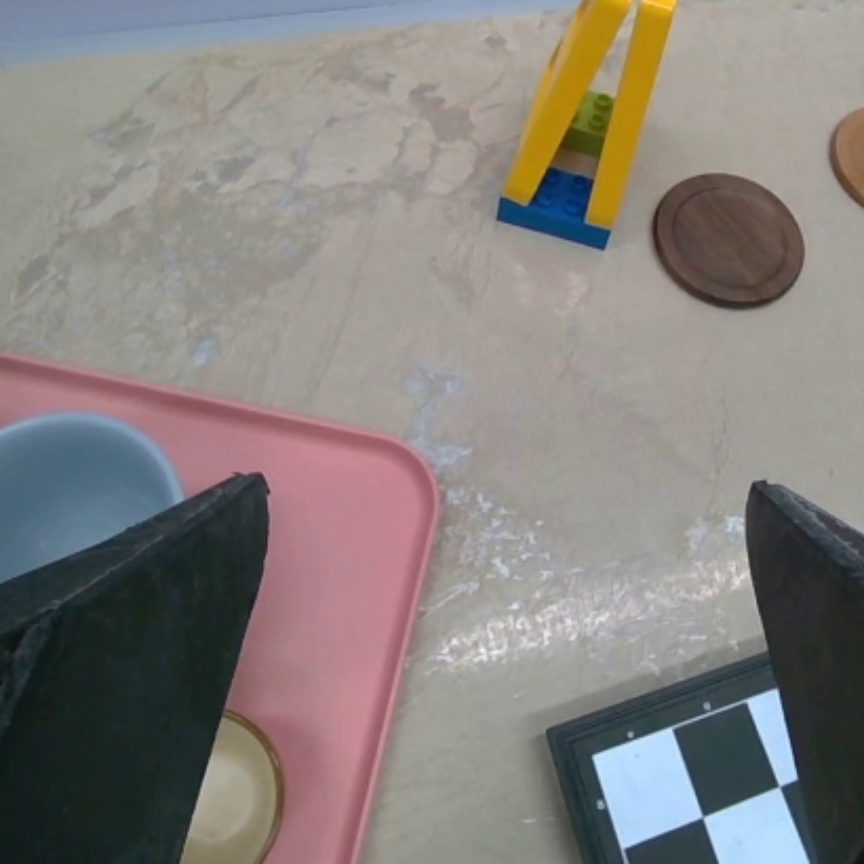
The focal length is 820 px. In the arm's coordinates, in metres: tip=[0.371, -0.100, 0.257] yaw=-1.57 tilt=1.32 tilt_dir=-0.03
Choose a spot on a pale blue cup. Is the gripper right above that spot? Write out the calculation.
Pale blue cup: at (47, 485)
Spot straight below the gripper: (466, 671)
Offset right in the picture ~ -0.161 m
Offset up in the picture ~ 0.055 m
Picture right, in the arm's axes = (cos(yaw), sin(yaw)) = (cos(-1.57), sin(-1.57)) = (0.001, -1.000)
Picture up, in the arm's axes = (-sin(yaw), cos(yaw)) = (1.000, 0.001)
Move = offset right * picture right + offset up * picture up = -0.161 * (0.001, -1.000) + 0.055 * (1.000, 0.001) = (0.055, 0.161) m
Target = tip + move = (0.371, -0.100) + (0.055, 0.161) = (0.426, 0.061) m
Length of the move = sqrt(0.055**2 + 0.161**2) = 0.170 m
Lined up (within 0.02 m)? 0.170 >= 0.02, so no
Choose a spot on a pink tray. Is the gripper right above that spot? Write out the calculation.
Pink tray: at (352, 494)
Spot straight below the gripper: (466, 671)
Offset right in the picture ~ -0.056 m
Offset up in the picture ~ 0.078 m
Picture right, in the arm's axes = (cos(yaw), sin(yaw)) = (cos(-1.57), sin(-1.57)) = (0.001, -1.000)
Picture up, in the arm's axes = (-sin(yaw), cos(yaw)) = (1.000, 0.001)
Move = offset right * picture right + offset up * picture up = -0.056 * (0.001, -1.000) + 0.078 * (1.000, 0.001) = (0.078, 0.056) m
Target = tip + move = (0.371, -0.100) + (0.078, 0.056) = (0.449, -0.044) m
Length of the move = sqrt(0.078**2 + 0.056**2) = 0.096 m
Lined up (within 0.02 m)? 0.096 >= 0.02, so no
